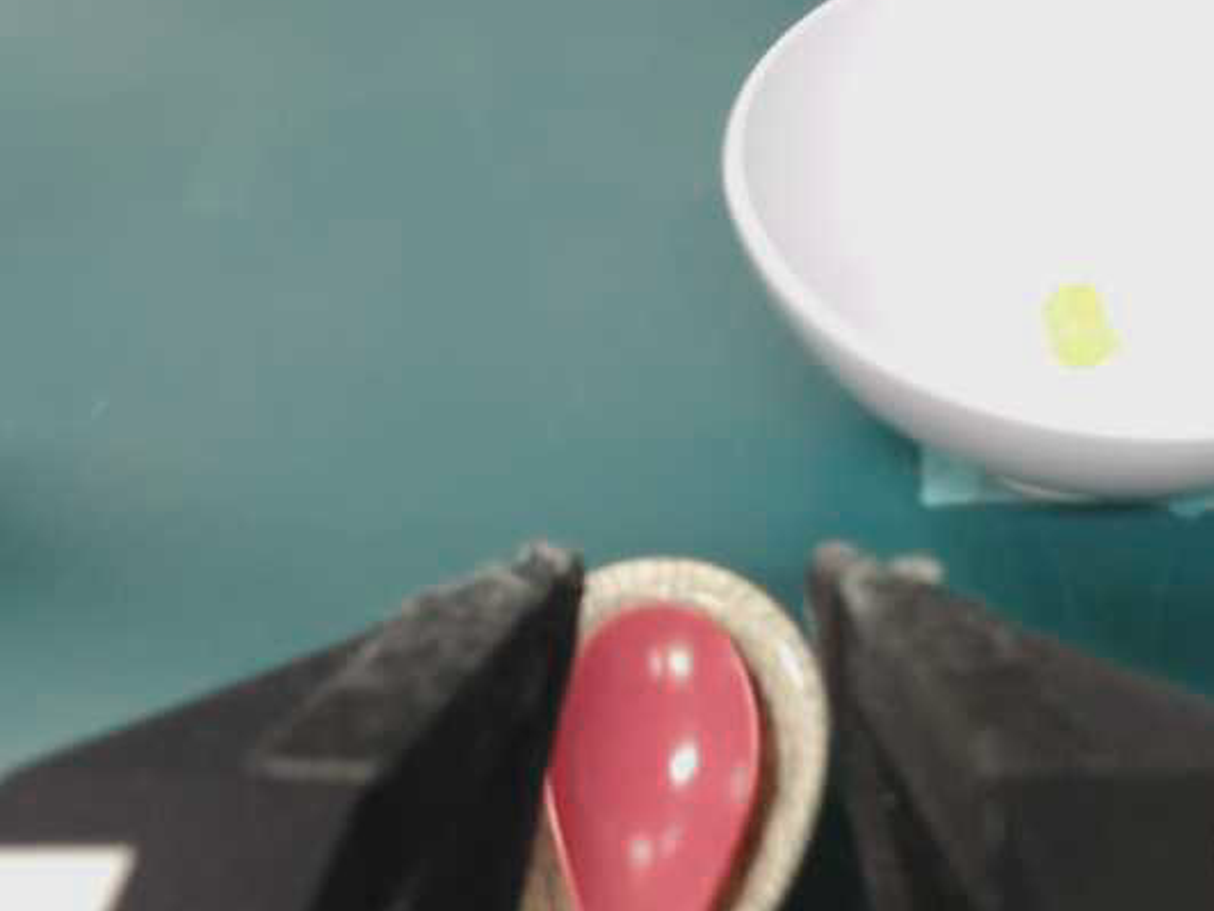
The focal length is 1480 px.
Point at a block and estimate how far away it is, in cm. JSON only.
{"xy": [1078, 327], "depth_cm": 32.6}
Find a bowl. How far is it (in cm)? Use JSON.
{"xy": [1187, 101], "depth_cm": 35.5}
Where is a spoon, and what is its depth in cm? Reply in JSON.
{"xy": [658, 772], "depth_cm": 25.9}
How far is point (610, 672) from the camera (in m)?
0.271
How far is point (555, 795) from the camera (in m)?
0.260
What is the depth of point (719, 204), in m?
0.395
